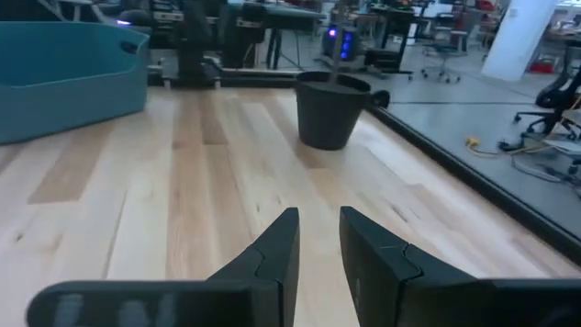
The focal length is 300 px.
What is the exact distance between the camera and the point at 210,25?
472 millimetres

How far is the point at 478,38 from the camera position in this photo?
16.830 feet

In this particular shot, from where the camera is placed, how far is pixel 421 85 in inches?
179.85

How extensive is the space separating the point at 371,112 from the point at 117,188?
51.5 centimetres

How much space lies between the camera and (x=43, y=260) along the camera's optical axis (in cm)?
24.3

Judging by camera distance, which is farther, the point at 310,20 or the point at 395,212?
the point at 310,20

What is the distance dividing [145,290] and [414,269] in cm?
5.1

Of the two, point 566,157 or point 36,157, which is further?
point 566,157

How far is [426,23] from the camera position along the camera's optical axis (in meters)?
5.068

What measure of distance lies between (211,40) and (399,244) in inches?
18.92

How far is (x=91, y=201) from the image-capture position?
31.0 centimetres

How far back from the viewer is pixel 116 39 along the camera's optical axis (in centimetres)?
55.9

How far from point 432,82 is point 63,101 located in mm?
5316

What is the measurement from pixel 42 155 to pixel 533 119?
14.290 ft

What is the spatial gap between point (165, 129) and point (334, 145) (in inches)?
10.68

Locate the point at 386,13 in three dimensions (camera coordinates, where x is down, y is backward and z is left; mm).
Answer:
(-2386, -4721, -1533)

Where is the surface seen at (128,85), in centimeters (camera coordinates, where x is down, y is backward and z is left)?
(-12.5, -48.0, 26.3)

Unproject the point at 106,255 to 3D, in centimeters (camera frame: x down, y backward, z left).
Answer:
(8.0, -25.5, 15.9)

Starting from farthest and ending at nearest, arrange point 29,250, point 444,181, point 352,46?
point 352,46 > point 444,181 > point 29,250

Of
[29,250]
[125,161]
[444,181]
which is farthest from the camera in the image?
[444,181]

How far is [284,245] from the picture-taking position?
0.074m

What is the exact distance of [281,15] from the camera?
112.0 centimetres
